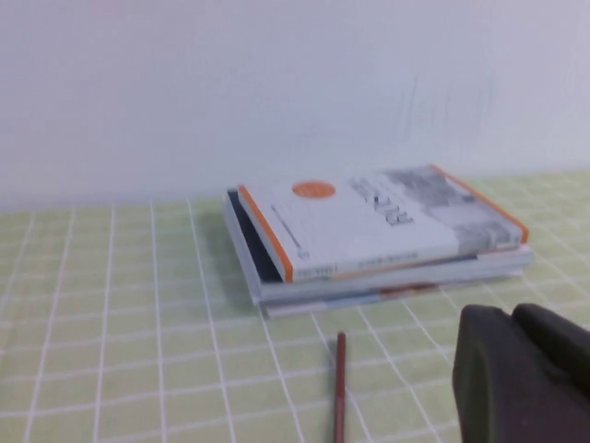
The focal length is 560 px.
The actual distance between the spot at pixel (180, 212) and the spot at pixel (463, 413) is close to 645 mm.
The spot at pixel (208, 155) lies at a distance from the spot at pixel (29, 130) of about 218 mm.
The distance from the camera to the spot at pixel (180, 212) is 728 mm.
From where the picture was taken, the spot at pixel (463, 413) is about 111 mm away.
